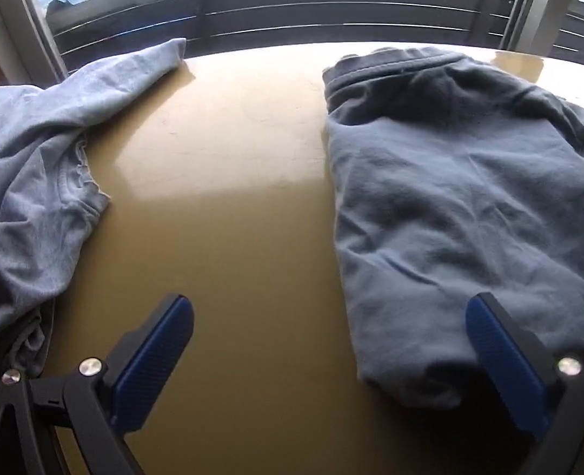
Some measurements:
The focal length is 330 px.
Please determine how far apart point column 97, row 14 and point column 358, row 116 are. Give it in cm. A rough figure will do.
58

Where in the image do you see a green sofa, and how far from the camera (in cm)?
No green sofa in view

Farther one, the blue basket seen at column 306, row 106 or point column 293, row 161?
No blue basket visible

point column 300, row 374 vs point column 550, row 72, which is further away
point column 550, row 72

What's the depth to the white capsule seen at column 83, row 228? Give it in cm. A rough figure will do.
White capsule not visible

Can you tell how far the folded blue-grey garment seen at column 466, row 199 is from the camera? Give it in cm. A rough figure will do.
14

